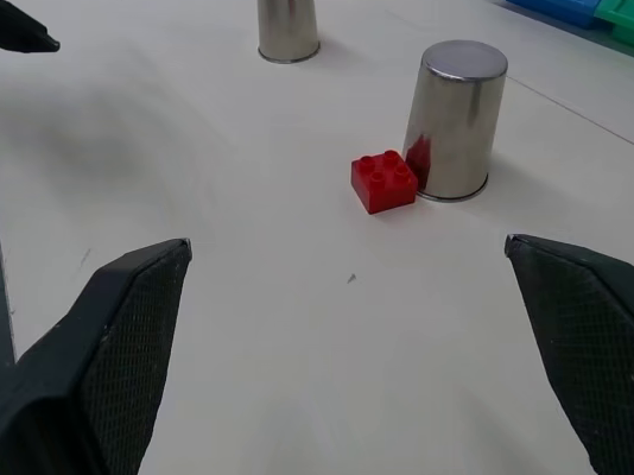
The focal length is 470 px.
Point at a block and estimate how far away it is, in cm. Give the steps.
Position in the image: (384, 183)
Edge pixels: (354, 189), (412, 172)
Size in pixels = √((412 − 354)² + (189 − 172)²) = 60 px
Physical size ≈ 3.6 cm
Distance = focal length × physical size / size in pixels = 470 × 3.6 / 60 = 28.2 cm
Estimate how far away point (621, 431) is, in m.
0.067
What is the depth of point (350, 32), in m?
0.445
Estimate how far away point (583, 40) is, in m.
0.411
